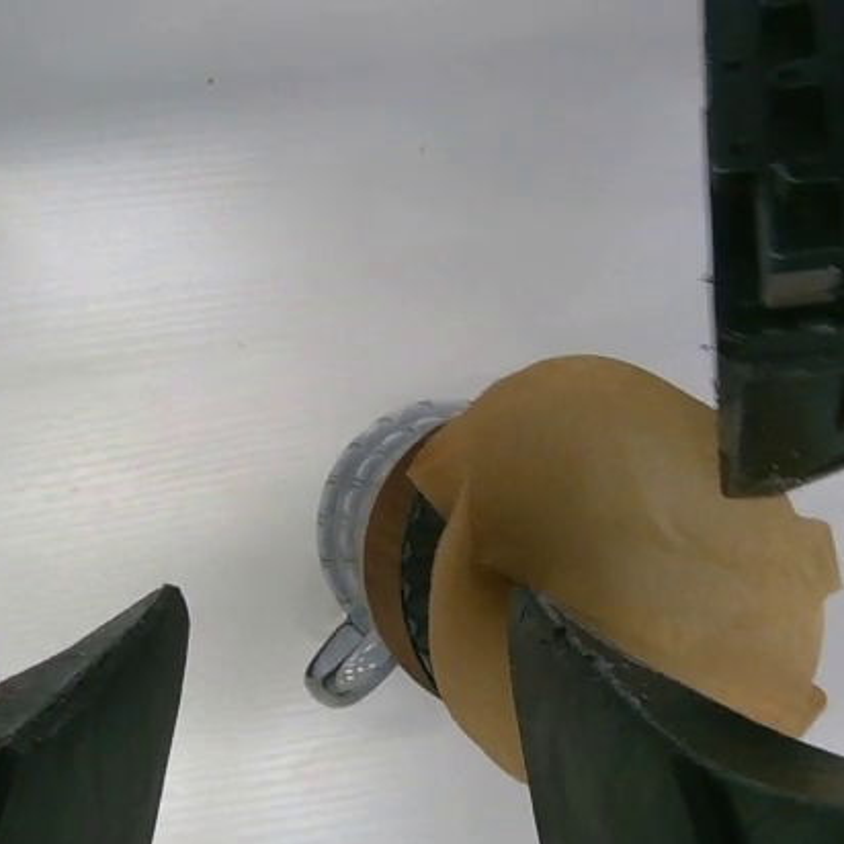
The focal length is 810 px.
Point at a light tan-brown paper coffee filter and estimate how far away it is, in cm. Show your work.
Position in the image: (576, 476)
Edge pixels: (433, 582), (827, 526)
Size in the image = sqrt((827 - 433)^2 + (582 - 526)^2) = 398 px
Real size: about 9.4 cm
Depth = focal length * real size / size in the image = 810 * 9.4 / 398 = 19.1 cm
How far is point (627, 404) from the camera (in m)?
0.180
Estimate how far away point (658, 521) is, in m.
0.175
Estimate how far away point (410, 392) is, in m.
0.357
